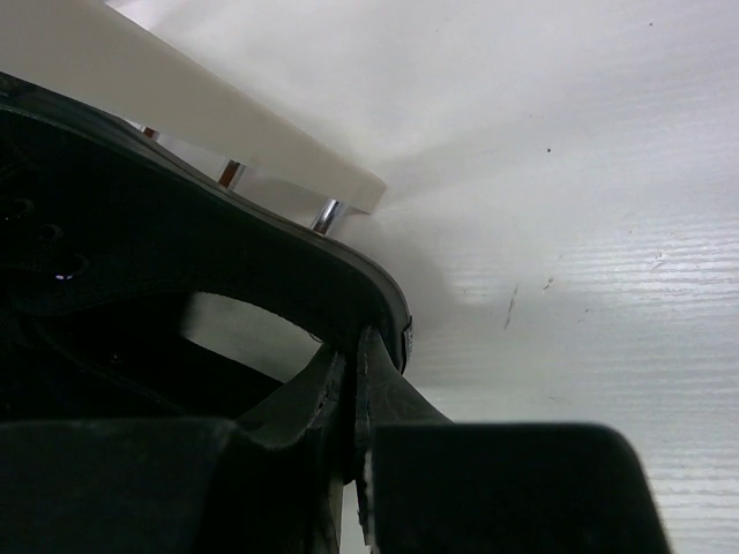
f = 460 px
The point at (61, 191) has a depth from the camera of 15.0 centimetres.
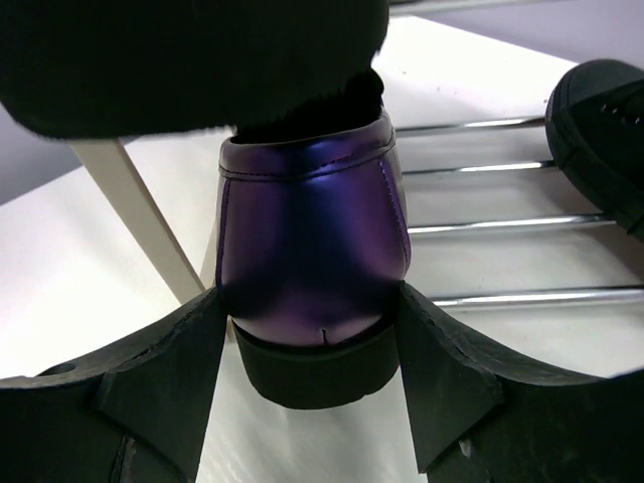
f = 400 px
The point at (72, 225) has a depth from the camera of 34.6 centimetres.
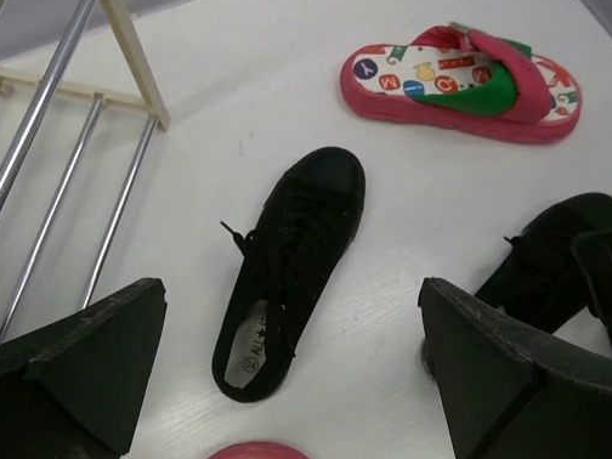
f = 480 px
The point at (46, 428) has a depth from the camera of 8.4 centimetres.
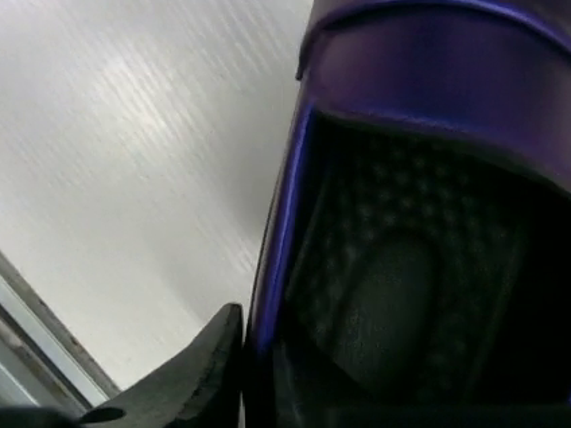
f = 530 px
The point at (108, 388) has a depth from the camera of 23.5 centimetres.
